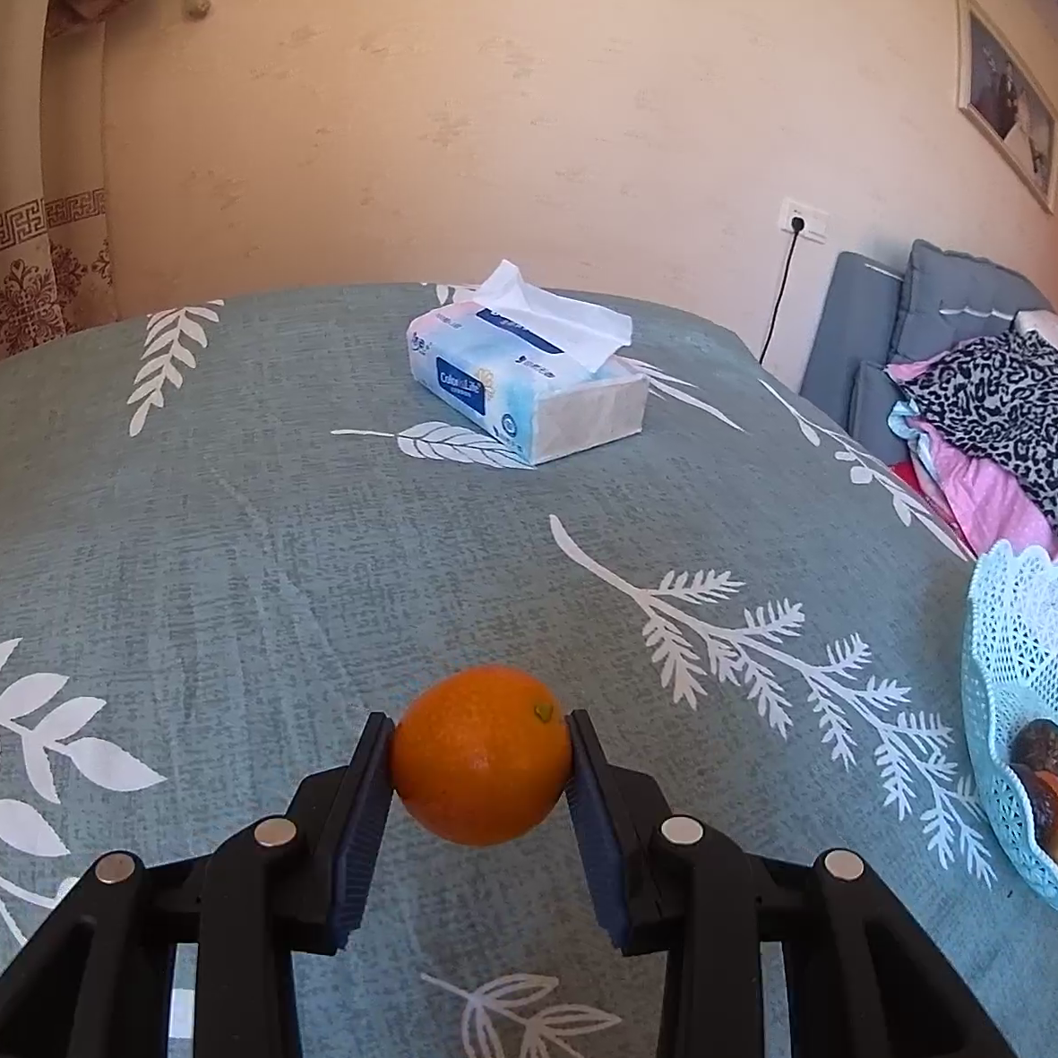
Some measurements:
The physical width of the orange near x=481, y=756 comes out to 37 mm.
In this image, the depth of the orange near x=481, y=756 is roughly 98 mm.
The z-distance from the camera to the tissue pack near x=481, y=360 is 280 mm.
